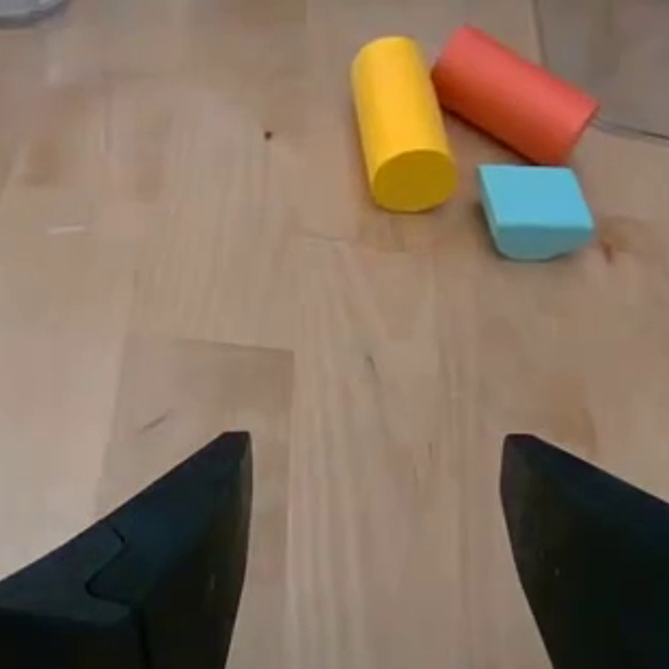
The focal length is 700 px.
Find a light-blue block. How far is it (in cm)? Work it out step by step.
Location: (531, 206)
Edges: (484, 211), (590, 211)
Size in the image = 590 - 484 = 106 px
True size ~ 3.7 cm
Distance = focal length * true size / size in the image = 700 * 3.7 / 106 = 24.4 cm
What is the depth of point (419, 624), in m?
0.17
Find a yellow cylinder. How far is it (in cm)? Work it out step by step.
Location: (400, 119)
Edges: (358, 133), (440, 117)
Size in the image = sqrt((440 - 358)**2 + (133 - 117)**2) = 84 px
True size ~ 2.8 cm
Distance = focal length * true size / size in the image = 700 * 2.8 / 84 = 23.3 cm
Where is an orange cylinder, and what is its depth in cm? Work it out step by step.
Location: (512, 89)
Edges: (439, 56), (578, 139)
Size in the image = sqrt((578 - 439)**2 + (139 - 56)**2) = 162 px
True size ~ 6.1 cm
Distance = focal length * true size / size in the image = 700 * 6.1 / 162 = 26.4 cm
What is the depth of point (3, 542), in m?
0.16
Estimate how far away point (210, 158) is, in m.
0.24
